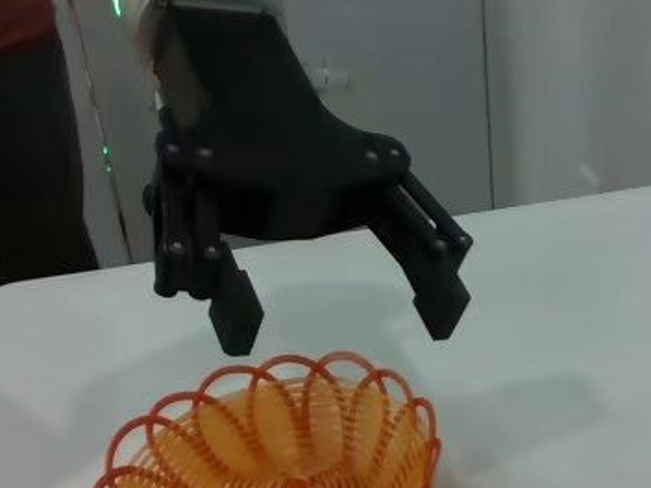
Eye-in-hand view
depth at the spot at [95, 47] (centimeters) = 171
depth at the spot at [378, 32] (centimeters) = 176
depth at the spot at [461, 137] (centimeters) = 184
depth at the spot at [50, 470] (centimeters) = 57
depth at the spot at [418, 4] (centimeters) = 174
depth at the spot at [117, 139] (centimeters) = 178
